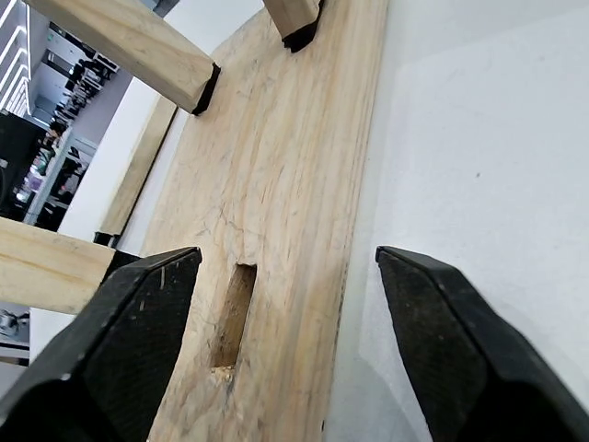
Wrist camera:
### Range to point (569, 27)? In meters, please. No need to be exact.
About 0.09 m.

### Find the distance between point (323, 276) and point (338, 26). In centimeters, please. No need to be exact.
Somewhere around 12 cm.

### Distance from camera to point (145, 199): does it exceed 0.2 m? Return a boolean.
true

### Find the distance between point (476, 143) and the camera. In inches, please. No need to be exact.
It's 4 in away.

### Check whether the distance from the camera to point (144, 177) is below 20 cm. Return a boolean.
false

